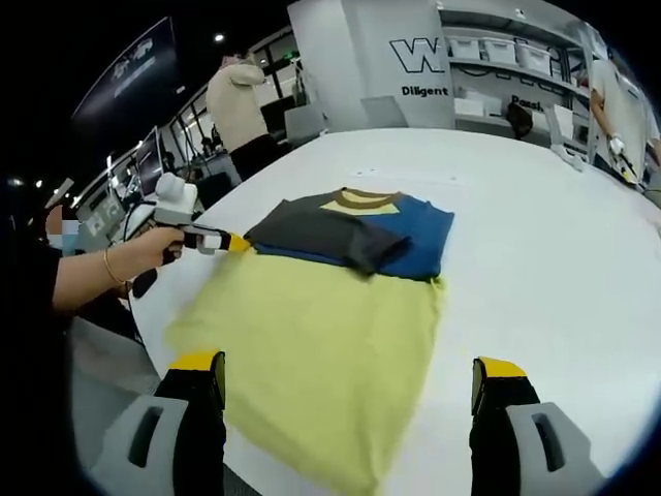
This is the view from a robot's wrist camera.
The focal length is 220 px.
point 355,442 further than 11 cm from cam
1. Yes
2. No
1
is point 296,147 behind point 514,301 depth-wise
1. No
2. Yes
2
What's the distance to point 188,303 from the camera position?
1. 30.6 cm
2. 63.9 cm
1
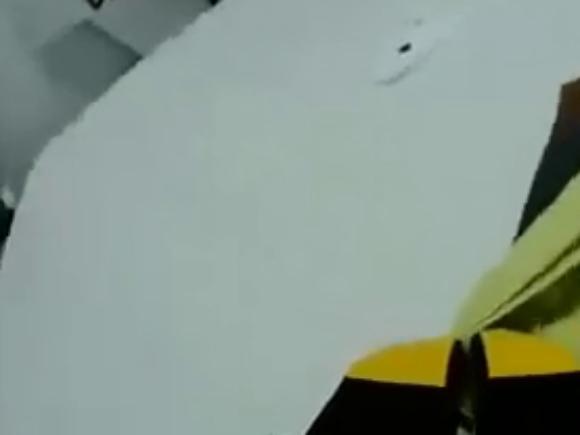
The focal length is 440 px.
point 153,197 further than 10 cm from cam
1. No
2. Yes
2
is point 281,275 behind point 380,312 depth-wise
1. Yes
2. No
1
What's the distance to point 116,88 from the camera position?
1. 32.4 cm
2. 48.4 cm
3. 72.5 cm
3
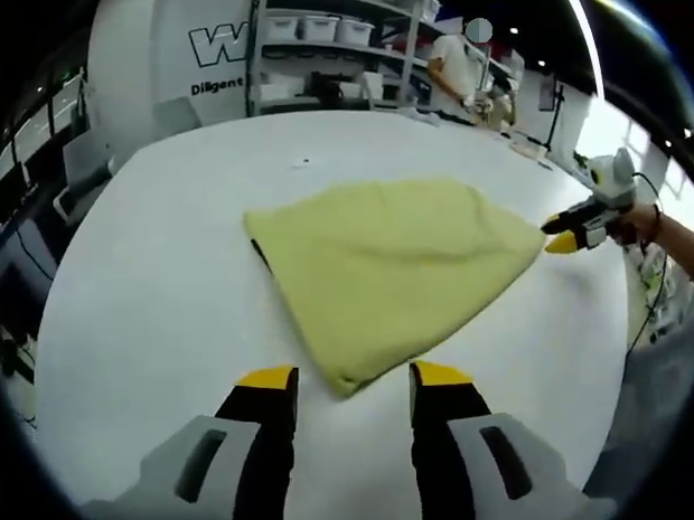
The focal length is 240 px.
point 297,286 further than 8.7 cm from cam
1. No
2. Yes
2
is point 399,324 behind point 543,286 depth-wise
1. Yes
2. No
2
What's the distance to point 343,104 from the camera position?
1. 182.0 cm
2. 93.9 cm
1
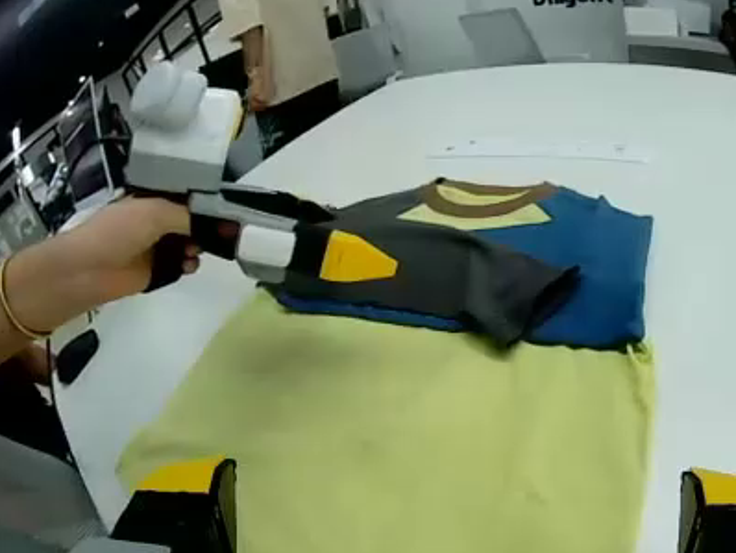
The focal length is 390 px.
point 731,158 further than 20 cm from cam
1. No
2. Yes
2
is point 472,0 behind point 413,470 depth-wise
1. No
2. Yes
2
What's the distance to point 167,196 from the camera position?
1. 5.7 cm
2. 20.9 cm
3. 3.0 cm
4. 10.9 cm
2
